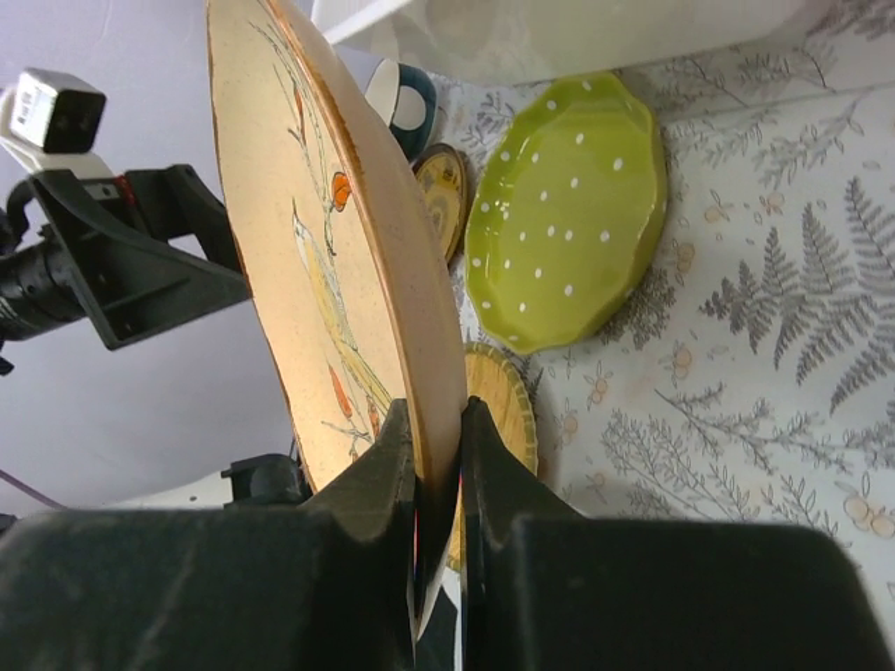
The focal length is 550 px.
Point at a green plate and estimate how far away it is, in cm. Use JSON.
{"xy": [564, 229], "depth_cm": 38.4}
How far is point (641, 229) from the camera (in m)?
0.305
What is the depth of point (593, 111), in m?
0.371
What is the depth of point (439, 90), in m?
0.606
